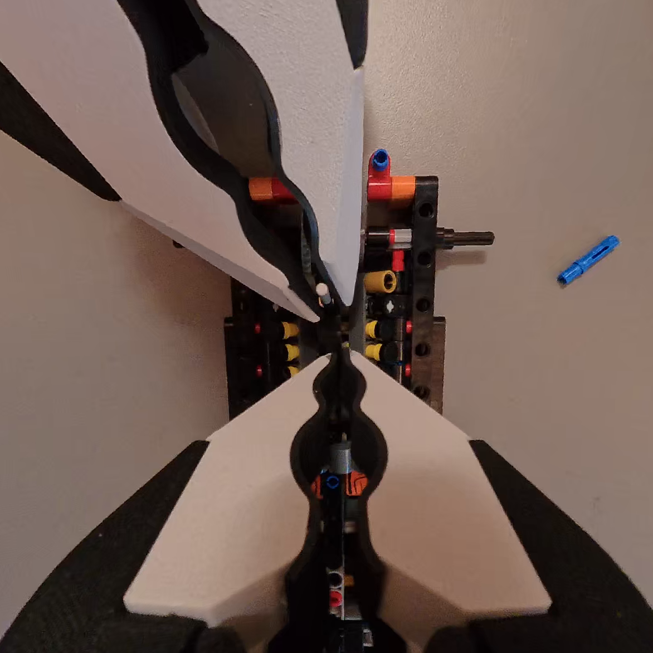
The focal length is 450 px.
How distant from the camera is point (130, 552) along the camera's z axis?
0.219 ft

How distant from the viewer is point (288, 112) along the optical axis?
0.347 ft

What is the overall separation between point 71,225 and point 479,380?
181mm

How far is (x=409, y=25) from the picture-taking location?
0.184 m

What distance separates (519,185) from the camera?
7.21 inches

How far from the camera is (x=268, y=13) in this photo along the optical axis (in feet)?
0.315

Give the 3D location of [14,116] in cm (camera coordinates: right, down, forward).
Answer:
(-6.1, -4.0, 9.9)

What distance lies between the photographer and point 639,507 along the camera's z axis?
0.184m

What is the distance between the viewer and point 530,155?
0.598ft

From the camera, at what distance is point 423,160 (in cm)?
18.6

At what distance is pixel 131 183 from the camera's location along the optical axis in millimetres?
109

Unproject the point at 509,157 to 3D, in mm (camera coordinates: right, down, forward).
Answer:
(71, -61, 183)

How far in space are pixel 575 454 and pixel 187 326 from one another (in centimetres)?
17.7

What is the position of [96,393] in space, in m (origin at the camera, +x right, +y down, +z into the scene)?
(-0.101, 0.032, 0.200)
